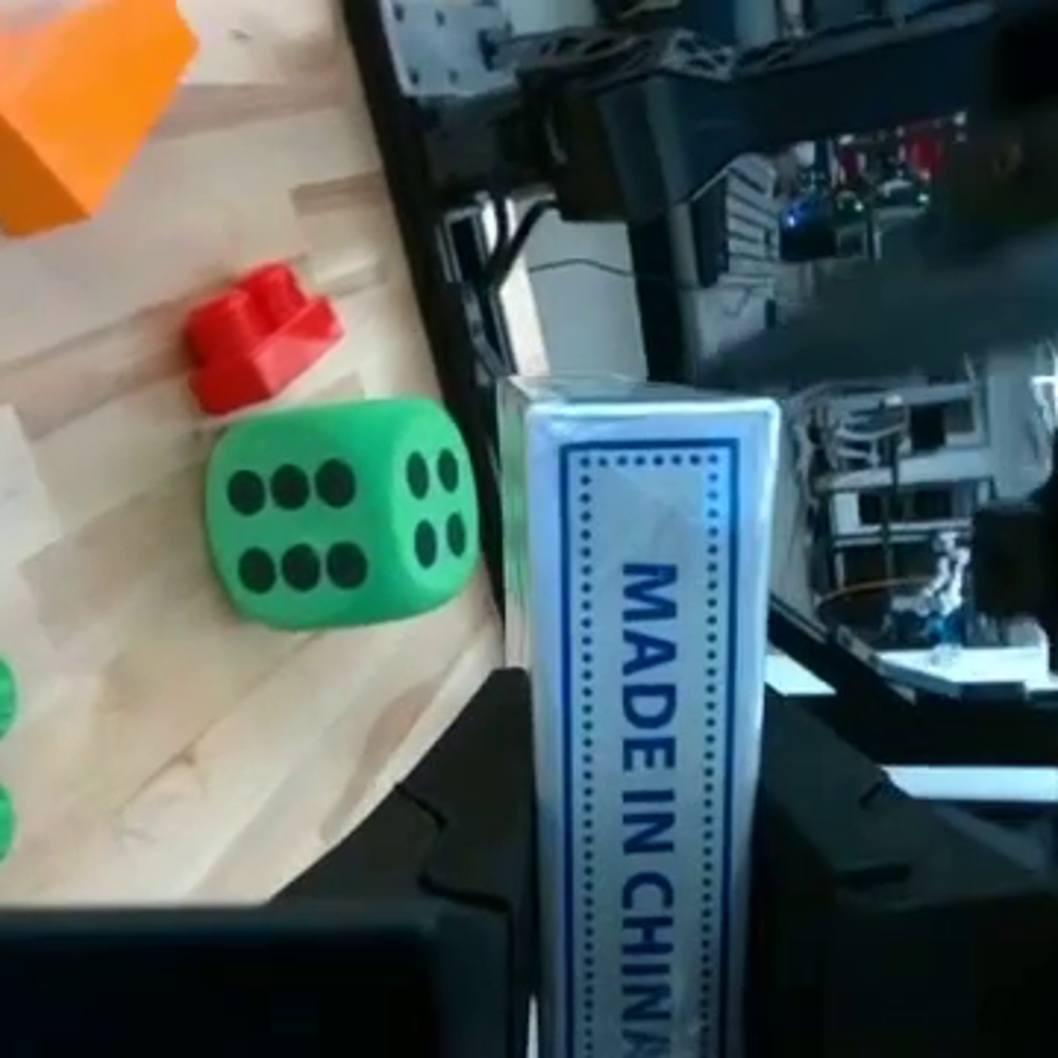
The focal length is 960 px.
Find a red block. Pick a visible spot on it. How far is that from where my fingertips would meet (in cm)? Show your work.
Where the fingertips would meet: pixel (601, 704), depth ~ 11.0 cm
Red block: pixel (265, 327), depth ~ 35.9 cm
Ahead = object depth - fingertip depth = 35.9 - 11.0 = 24.9 cm
Right of the fingertips ~ -10.3 cm
Down from the fingertips ~ -9.8 cm
Straight-line distance = sqrt(ahead**2 + right**2 + down**2) = sqrt(24.9**2 + (-10.3)**2 + (-9.8)**2) = 28.7 cm
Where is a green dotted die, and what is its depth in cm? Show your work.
Location: (339, 480)
Edges: (206, 529), (475, 501)
Apparent size = sqrt((475 - 206)**2 + (529 - 501)**2) = 270 px
True size ~ 10.2 cm
Distance = focal length * true size / apparent size = 960 * 10.2 / 270 = 36.3 cm
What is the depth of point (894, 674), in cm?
53.7
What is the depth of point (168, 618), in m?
0.335
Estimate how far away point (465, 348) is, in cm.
52.6
